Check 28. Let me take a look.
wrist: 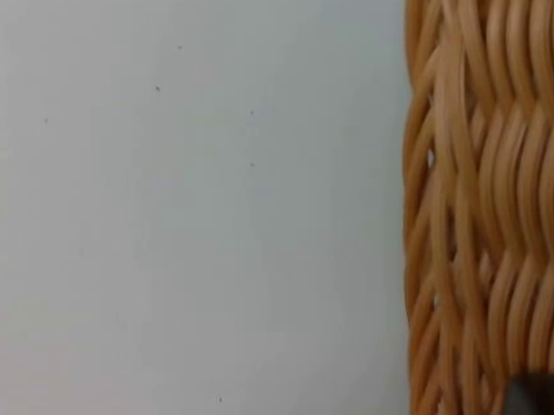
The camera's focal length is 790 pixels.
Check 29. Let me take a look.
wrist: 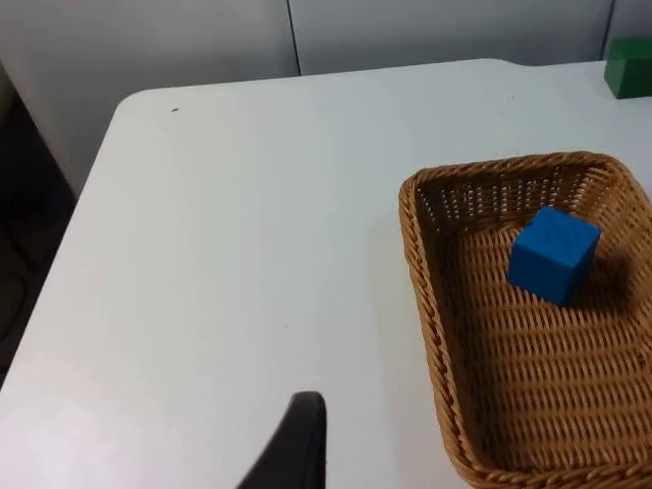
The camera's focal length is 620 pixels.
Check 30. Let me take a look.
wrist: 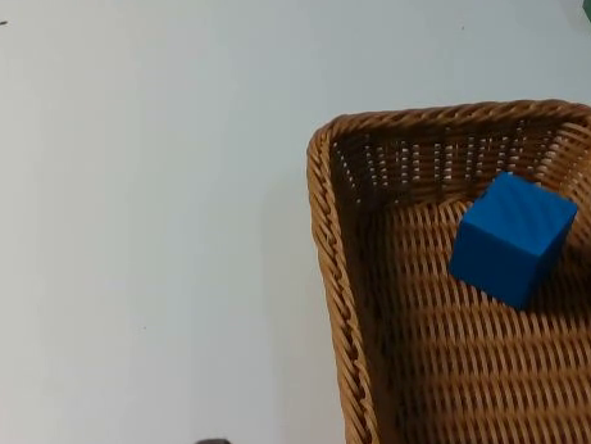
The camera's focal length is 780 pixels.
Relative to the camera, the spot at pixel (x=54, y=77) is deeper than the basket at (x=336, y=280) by 251mm.
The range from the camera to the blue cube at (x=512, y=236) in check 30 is 449mm.
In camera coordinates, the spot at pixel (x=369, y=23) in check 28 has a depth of 257mm.
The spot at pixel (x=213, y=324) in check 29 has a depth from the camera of 555mm.
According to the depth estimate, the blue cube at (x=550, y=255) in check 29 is 484mm from the camera.
